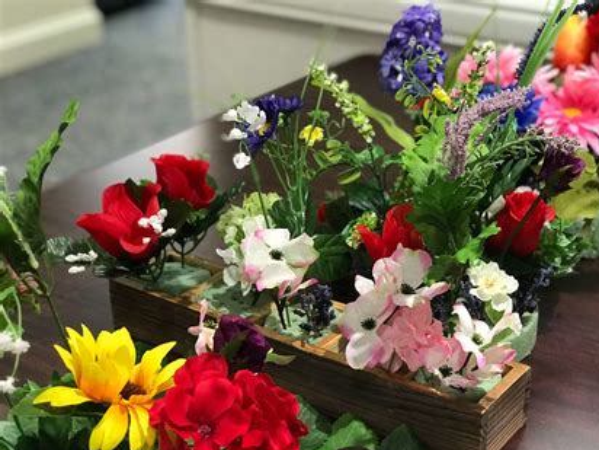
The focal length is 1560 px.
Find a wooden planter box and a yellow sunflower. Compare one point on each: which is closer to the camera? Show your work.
Wooden planter box: pixel (349, 386), depth ≈ 136.4 cm
Yellow sunflower: pixel (114, 386), depth ≈ 119.6 cm
Depths: 119.6 < 136.4
Closer to the camera: yellow sunflower
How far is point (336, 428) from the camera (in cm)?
136.1
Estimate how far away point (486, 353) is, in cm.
130.1
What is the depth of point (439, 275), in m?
1.321
